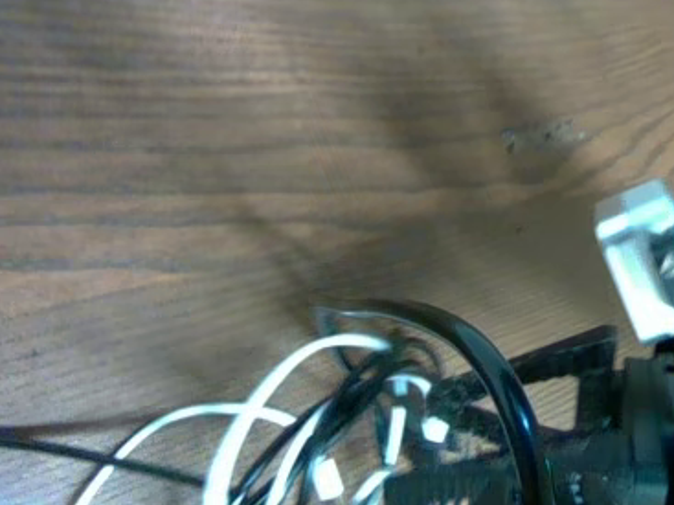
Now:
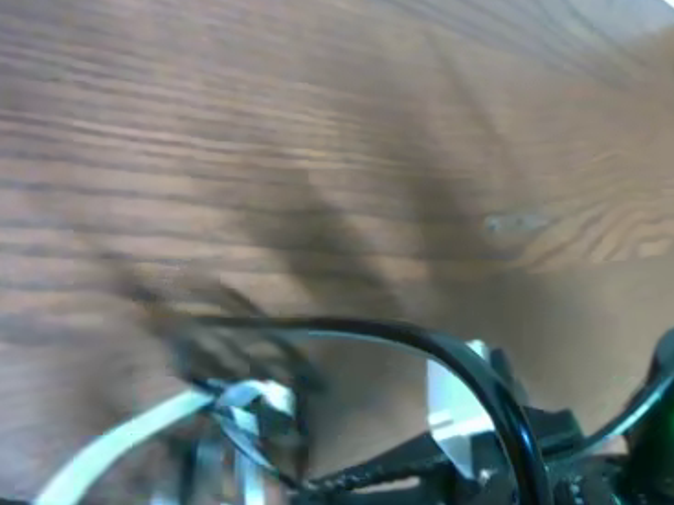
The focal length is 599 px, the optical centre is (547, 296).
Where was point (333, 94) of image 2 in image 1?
[270, 2]
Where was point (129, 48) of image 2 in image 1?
out of view
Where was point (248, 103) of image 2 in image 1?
[154, 22]
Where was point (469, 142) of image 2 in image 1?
[467, 46]
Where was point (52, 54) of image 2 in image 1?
out of view
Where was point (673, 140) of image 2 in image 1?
out of view
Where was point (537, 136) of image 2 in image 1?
[560, 33]
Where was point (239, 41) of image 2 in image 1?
out of view
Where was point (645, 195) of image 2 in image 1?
out of view
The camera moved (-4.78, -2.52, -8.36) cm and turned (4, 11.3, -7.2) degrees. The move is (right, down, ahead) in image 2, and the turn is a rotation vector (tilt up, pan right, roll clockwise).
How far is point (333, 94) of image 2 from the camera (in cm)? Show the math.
Match in image 1: (270, 2)
Lens distortion: small
Corrected for the turn = (270, 2) rotated by (-4, -11.3, 7.2) degrees = (166, -19)
Shift in x = 166 - 333 = -167 px
Pixels from centre = 166 - 547 = -381 px
Depth = (focal length · move right - pixels from centre · move ahead) / shift = (599 · (-4.78) - (-381) · (-8.36)) / (-167) = (-2863.22 - 3185.16) / (-167) = -6048.38 / (-167) = 36.2 cm
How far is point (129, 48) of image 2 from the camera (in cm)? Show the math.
Match in image 1: out of view, so can't triangulate
Depth by eye ≈ 26.9 cm
